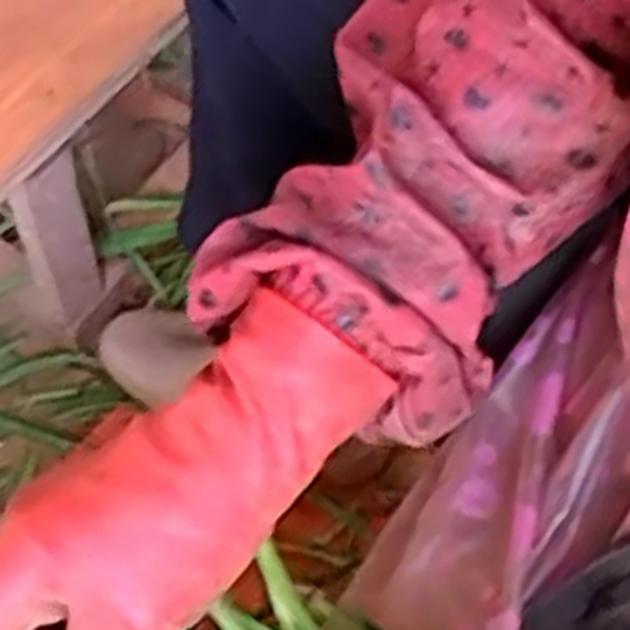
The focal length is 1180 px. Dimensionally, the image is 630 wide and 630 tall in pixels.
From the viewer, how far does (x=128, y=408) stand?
2.856ft

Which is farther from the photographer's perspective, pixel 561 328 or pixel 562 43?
pixel 561 328

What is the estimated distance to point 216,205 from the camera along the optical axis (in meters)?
0.733

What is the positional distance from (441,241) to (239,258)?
66 millimetres

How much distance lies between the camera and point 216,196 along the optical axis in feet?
2.382

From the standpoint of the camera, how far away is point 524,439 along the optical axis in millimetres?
455

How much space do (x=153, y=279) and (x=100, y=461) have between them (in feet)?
1.722

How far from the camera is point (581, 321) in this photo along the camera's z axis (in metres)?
0.452

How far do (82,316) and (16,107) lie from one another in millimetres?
251

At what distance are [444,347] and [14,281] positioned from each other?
0.557 metres

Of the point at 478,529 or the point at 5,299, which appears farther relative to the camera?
the point at 5,299

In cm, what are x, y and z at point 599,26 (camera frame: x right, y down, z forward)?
(9.2, -9.3, 37.7)

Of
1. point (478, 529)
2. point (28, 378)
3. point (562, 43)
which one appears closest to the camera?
point (562, 43)

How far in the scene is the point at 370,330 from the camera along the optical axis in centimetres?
38.4

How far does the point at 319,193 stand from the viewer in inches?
15.43

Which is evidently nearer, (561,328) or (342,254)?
(342,254)

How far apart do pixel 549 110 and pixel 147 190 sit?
577mm

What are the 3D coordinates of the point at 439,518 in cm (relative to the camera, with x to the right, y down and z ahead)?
(4.7, 7.7, 45.5)

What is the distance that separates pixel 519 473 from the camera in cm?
44.9

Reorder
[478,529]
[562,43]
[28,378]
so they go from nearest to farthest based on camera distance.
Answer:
[562,43], [478,529], [28,378]

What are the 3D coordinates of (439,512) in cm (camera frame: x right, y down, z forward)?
(4.7, 7.4, 45.6)

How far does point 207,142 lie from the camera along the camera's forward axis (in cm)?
70.7

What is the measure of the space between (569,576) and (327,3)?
0.283 meters
